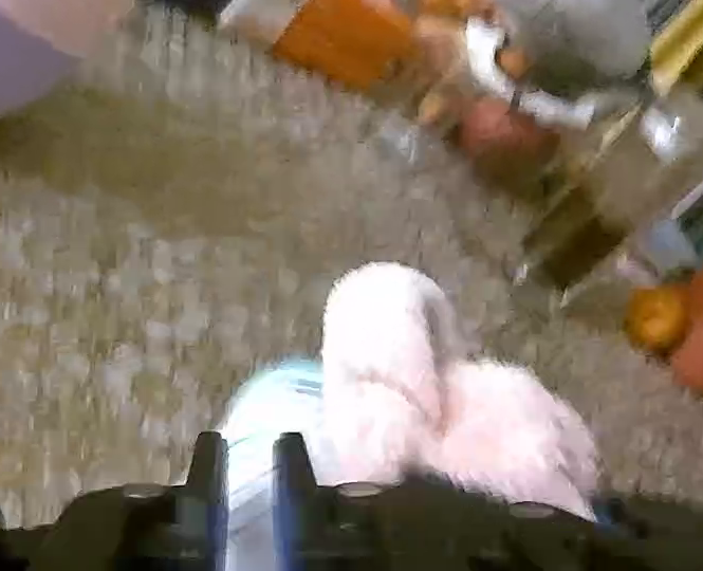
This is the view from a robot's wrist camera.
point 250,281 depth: 350 mm.
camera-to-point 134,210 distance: 330 mm.
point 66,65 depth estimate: 266 mm.
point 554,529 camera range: 91 mm.
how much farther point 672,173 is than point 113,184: 149 mm.
